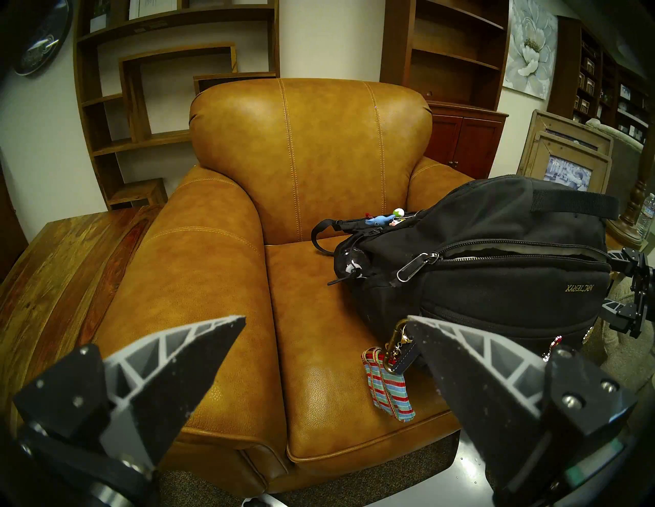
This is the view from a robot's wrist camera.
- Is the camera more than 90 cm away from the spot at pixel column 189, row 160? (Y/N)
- Y
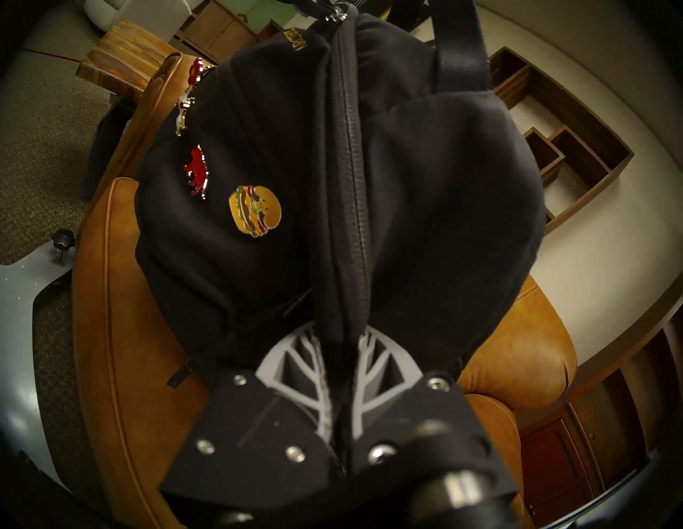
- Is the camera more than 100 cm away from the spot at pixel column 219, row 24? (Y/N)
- Y
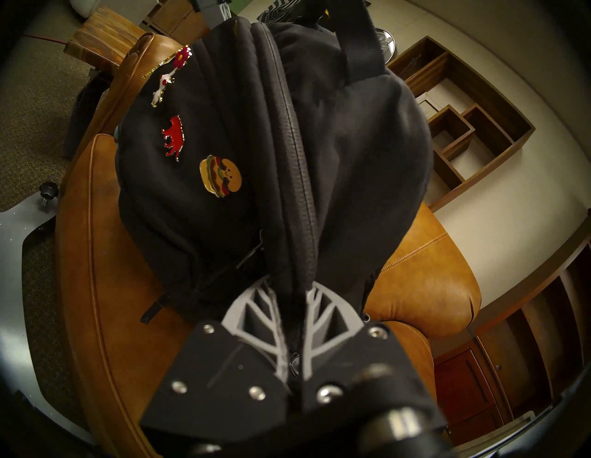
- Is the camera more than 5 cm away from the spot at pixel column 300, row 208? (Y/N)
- Y
